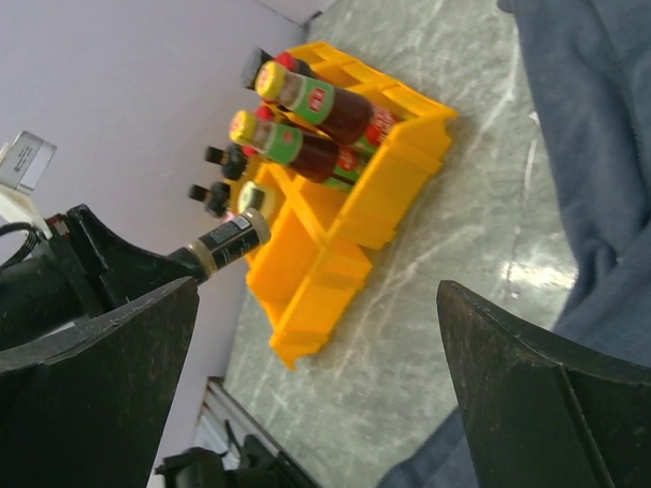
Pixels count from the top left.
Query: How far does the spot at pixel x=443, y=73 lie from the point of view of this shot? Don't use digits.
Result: Forty-seven centimetres.
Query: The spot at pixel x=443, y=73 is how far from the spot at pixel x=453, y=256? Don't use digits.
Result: Twenty-two centimetres.
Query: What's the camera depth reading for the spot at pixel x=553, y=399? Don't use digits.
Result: Seven centimetres.
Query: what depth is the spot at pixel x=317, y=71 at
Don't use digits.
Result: Fifty-six centimetres.
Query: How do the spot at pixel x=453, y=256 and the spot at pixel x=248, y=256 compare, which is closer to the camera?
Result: The spot at pixel x=453, y=256.
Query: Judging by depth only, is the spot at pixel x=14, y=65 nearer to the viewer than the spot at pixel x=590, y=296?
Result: No.
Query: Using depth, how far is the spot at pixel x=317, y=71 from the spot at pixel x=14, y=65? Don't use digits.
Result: Forty-four centimetres.
